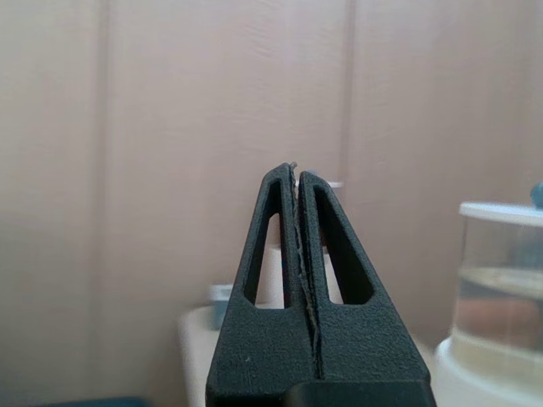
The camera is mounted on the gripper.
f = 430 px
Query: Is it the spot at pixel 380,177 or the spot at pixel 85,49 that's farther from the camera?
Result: spot at pixel 380,177
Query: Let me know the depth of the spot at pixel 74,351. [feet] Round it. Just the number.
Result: 4
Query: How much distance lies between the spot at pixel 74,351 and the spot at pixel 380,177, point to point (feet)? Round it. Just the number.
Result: 4
